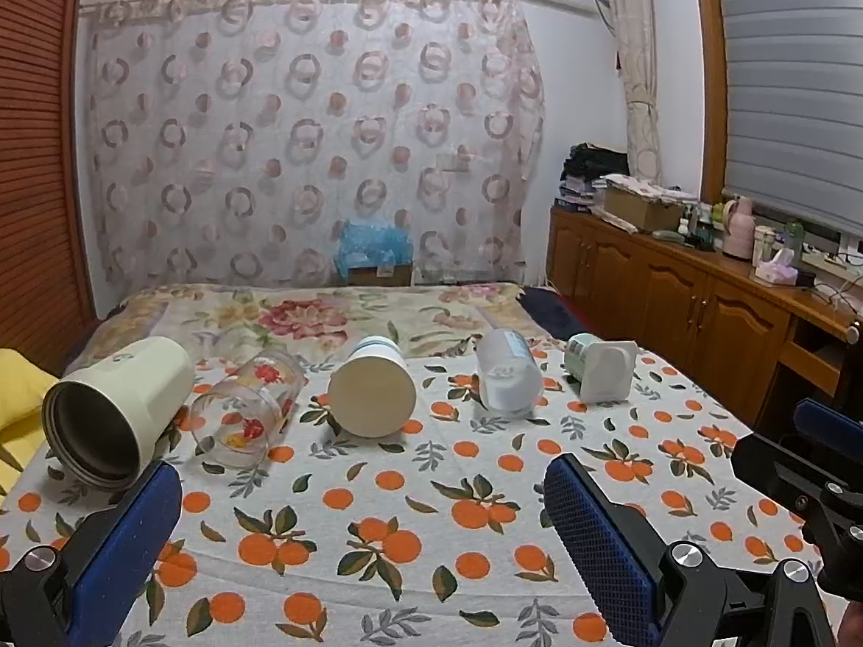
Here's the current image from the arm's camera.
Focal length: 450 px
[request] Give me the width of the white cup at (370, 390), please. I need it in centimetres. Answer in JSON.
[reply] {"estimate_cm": 6.9}
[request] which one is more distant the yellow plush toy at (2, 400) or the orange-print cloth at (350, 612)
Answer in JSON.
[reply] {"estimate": "yellow plush toy"}
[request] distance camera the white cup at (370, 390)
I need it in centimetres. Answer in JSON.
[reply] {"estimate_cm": 35.5}
